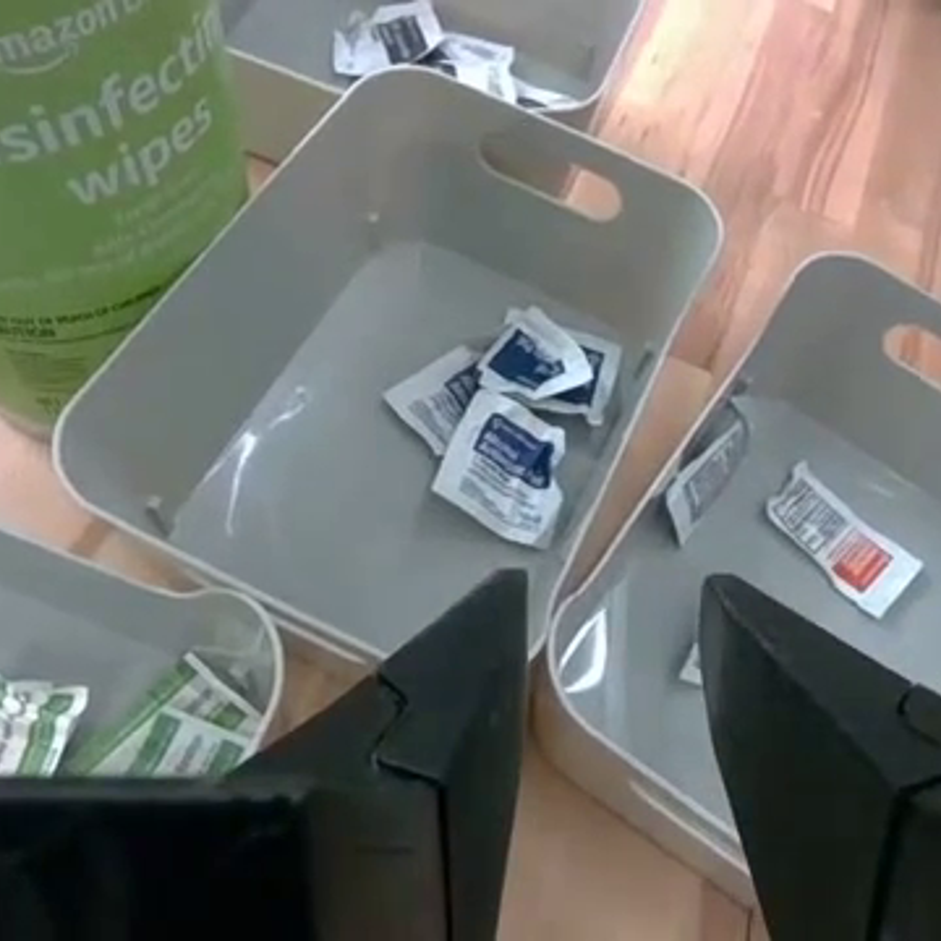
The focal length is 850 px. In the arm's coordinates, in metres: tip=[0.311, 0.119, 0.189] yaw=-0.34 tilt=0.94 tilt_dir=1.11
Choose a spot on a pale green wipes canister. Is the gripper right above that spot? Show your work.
Pale green wipes canister: pixel (61, 181)
Where the gripper would land: (497, 857)
Error right in the image ≈ -0.120 m
Error up in the image ≈ 0.123 m
Image right, in the arm's axes = (cos(yaw), sin(yaw)) = (cos(-0.34), sin(-0.34)) = (0.943, -0.333)
Image up, in the arm's axes = (-sin(yaw), cos(yaw)) = (0.333, 0.943)
Move = error right × image right + error up × image up = -0.120 × (0.943, -0.333) + 0.123 × (0.333, 0.943) = (-0.072, 0.156) m
New position = tip + move = (0.311, 0.119) + (-0.072, 0.156) = (0.239, 0.275) m
Length of the move = √((-0.072)² + 0.156²) = 0.172 m
Lined up (within 0.02 m)? 0.172 ≥ 0.02, so no
